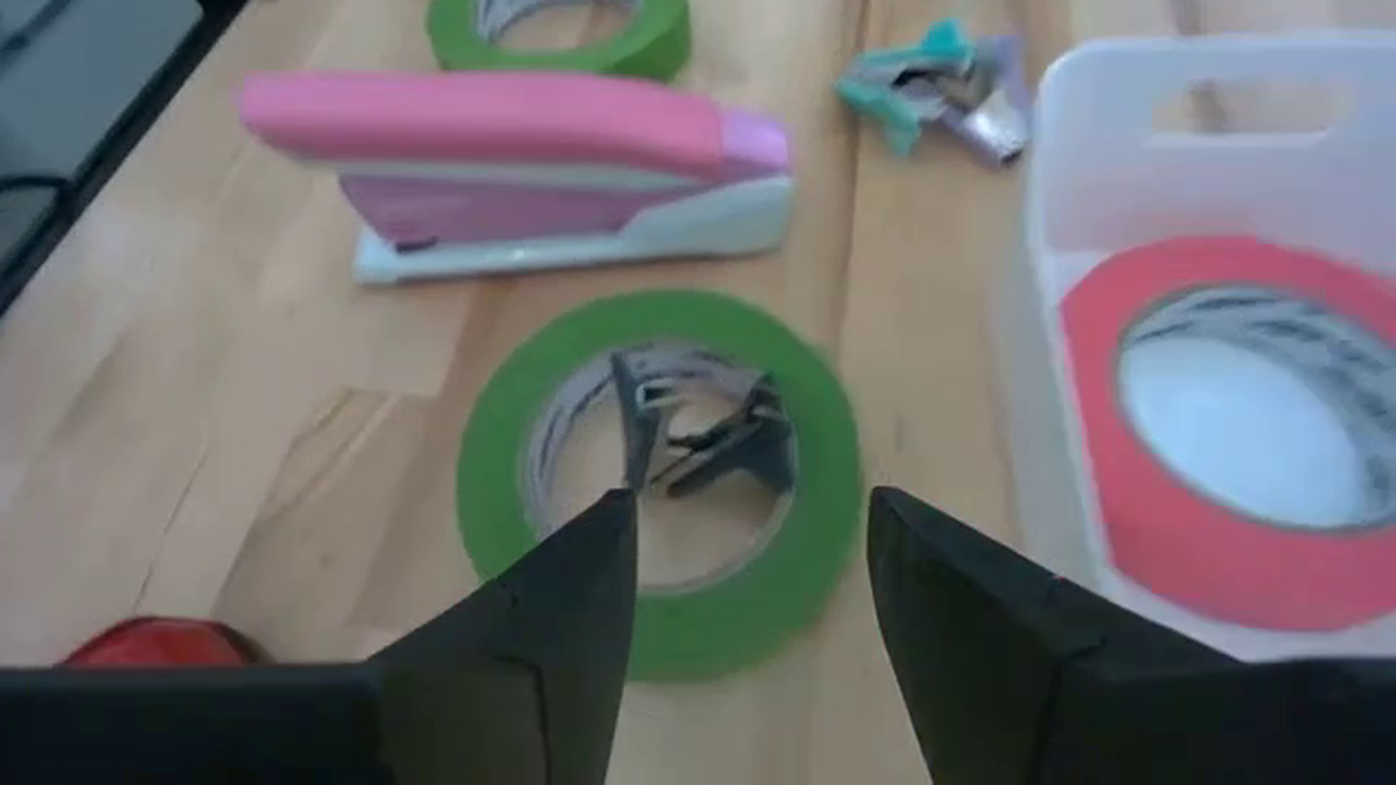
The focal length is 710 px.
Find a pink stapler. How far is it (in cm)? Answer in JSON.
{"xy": [515, 173], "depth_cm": 23.0}
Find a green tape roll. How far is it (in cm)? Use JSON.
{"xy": [714, 629], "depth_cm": 18.2}
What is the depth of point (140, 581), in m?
0.223
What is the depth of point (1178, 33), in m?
0.316
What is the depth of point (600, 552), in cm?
8.1
